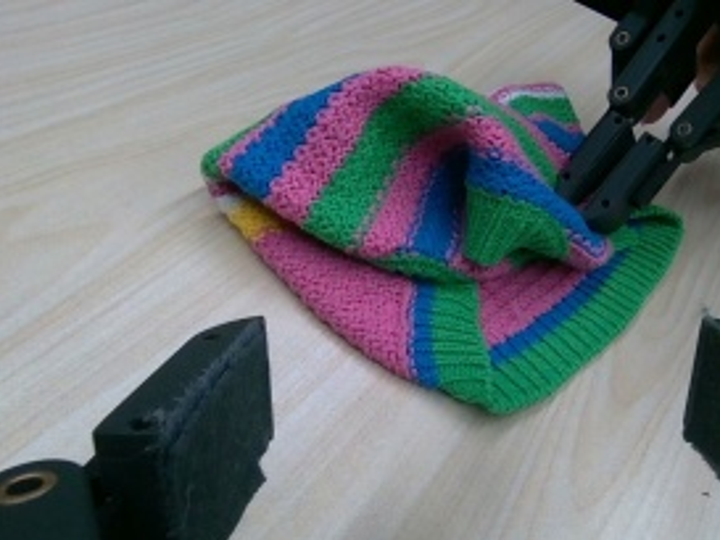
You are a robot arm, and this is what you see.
Prompt: Does the cloth at (381, 190) surpass 9.1 cm in width? (yes/no)
Response: Yes

